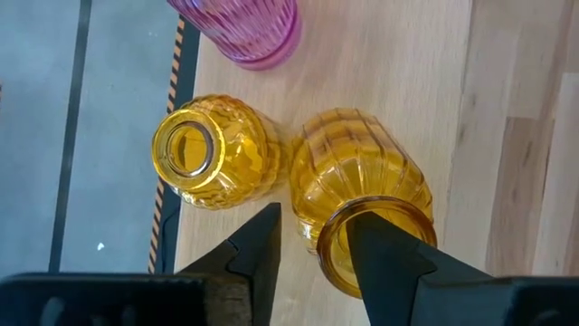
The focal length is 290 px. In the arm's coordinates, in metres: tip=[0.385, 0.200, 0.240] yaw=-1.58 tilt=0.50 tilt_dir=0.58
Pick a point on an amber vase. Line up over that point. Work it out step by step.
Amber vase: pixel (360, 207)
Going straight down, the gripper lands at: (318, 216)
Offset right in the picture: about 0.016 m
Offset up in the picture: about 0.004 m
Picture right, in the arm's axes = (cos(yaw), sin(yaw)) = (cos(-1.58), sin(-1.58)) = (-0.009, -1.000)
Picture up, in the arm's axes = (-sin(yaw), cos(yaw)) = (1.000, -0.009)
Move = offset right * picture right + offset up * picture up = 0.016 * (-0.009, -1.000) + 0.004 * (1.000, -0.009) = (0.004, -0.016) m
Goal = tip + move = (0.385, 0.200) + (0.004, -0.016) = (0.389, 0.184) m
Distance to move = sqrt(0.004^2 + (-0.016)^2) = 0.016 m
Lined up already (within 0.02 m)? 0.016 < 0.02, so yes
